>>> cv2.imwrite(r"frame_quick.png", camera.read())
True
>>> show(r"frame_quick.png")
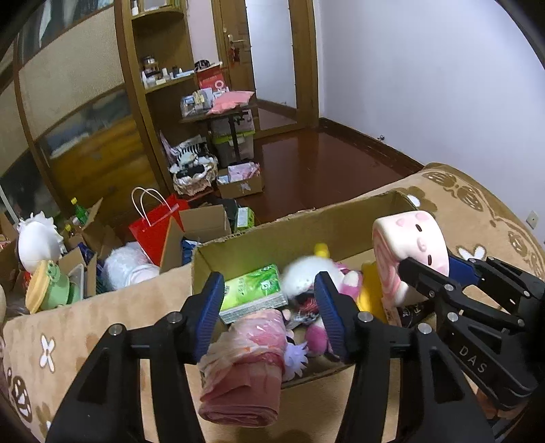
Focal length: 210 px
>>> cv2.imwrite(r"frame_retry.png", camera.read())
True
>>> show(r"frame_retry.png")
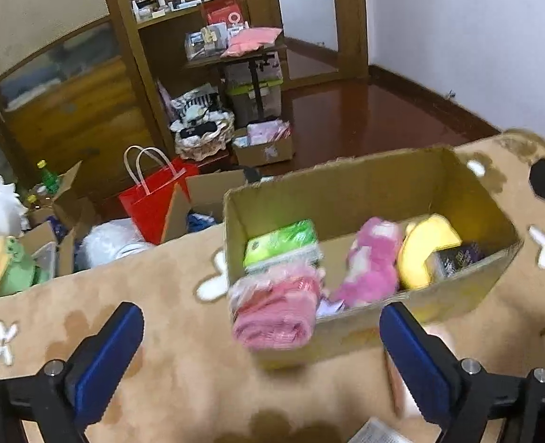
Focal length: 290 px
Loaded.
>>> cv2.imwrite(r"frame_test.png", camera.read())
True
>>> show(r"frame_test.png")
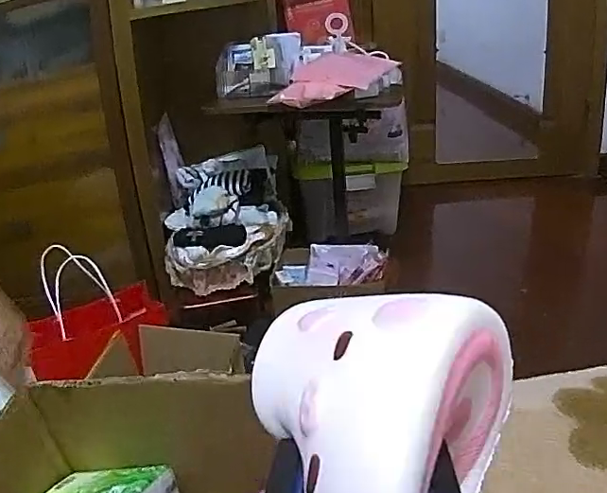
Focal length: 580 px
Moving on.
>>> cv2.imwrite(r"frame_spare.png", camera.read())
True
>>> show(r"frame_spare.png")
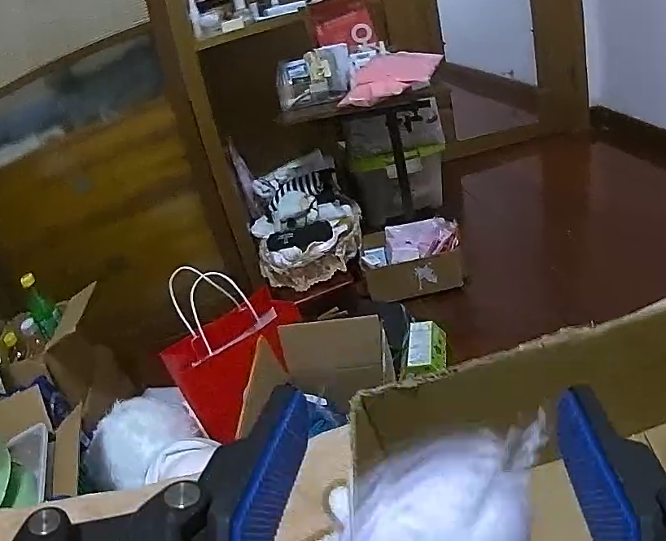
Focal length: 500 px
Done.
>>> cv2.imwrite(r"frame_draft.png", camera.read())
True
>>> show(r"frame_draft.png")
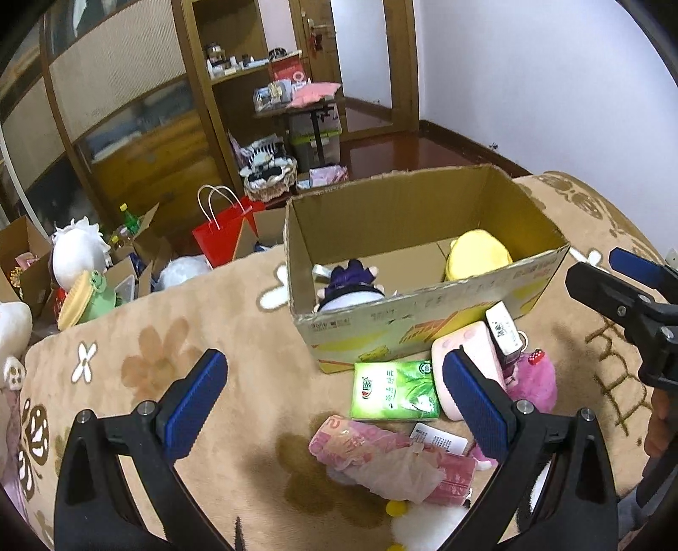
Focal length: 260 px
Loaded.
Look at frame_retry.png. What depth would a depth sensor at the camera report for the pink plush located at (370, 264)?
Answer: around 26.2 centimeters
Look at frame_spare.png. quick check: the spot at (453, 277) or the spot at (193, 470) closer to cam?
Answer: the spot at (193, 470)
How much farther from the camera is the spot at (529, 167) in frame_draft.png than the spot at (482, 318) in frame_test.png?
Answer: 99.8 centimeters
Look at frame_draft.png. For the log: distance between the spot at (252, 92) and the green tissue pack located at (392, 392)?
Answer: around 137.5 centimeters
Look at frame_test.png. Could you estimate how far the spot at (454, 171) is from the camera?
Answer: around 195.5 centimeters
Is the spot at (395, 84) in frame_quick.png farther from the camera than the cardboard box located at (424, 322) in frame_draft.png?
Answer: yes
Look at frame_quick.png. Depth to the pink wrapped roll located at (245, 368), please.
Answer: around 9.9 centimeters
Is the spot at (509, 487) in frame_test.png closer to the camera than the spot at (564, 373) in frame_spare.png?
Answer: no
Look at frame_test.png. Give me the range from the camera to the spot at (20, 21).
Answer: around 115.2 centimeters
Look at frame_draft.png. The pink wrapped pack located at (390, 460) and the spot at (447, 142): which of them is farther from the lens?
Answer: the spot at (447, 142)
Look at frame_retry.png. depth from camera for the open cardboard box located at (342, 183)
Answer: around 28.0 centimeters
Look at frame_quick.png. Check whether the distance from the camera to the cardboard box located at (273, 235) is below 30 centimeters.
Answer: yes
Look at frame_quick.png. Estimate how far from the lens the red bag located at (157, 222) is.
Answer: around 63.9 centimeters
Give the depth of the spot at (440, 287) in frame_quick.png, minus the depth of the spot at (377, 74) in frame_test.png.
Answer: -94.8 centimeters
